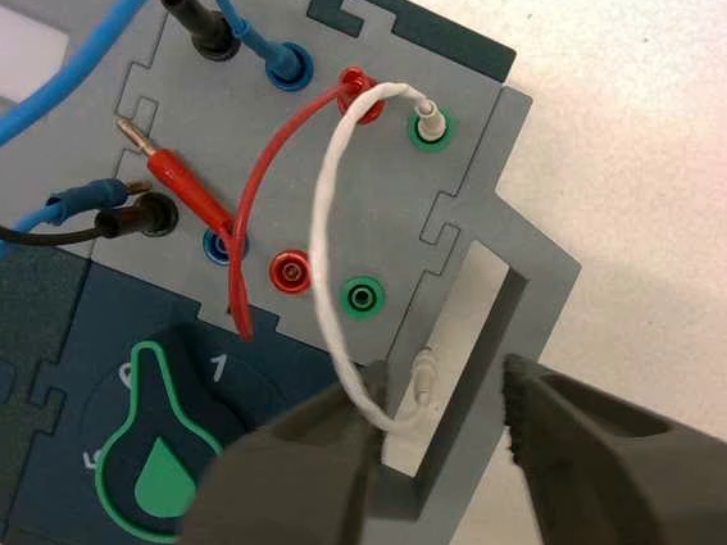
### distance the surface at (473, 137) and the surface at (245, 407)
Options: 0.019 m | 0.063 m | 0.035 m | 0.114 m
0.114 m

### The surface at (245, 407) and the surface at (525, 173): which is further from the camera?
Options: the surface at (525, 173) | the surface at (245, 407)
the surface at (525, 173)

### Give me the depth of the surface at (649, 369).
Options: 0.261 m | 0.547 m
0.261 m

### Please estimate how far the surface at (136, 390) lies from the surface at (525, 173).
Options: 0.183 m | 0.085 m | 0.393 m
0.183 m

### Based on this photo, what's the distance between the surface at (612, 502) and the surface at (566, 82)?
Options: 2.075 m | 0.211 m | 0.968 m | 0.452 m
0.211 m

